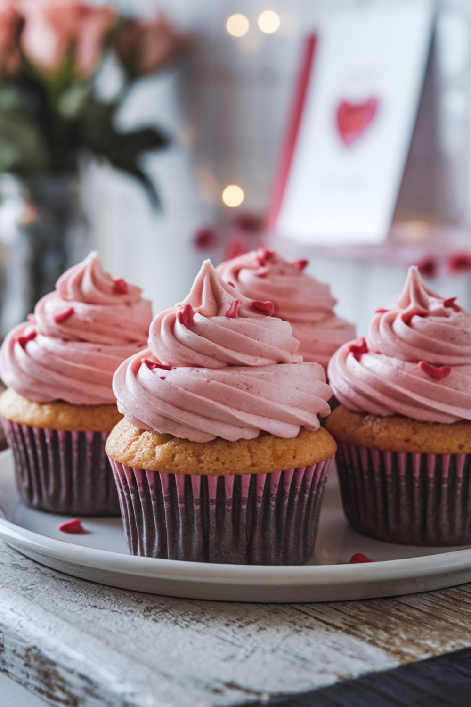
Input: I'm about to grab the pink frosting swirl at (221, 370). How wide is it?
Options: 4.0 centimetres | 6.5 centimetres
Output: 6.5 centimetres
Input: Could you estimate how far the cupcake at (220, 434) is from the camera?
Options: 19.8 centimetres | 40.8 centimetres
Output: 40.8 centimetres
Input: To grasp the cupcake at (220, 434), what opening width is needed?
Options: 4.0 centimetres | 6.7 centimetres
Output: 6.7 centimetres
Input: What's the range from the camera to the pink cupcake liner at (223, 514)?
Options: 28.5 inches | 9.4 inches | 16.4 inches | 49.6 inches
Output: 16.4 inches
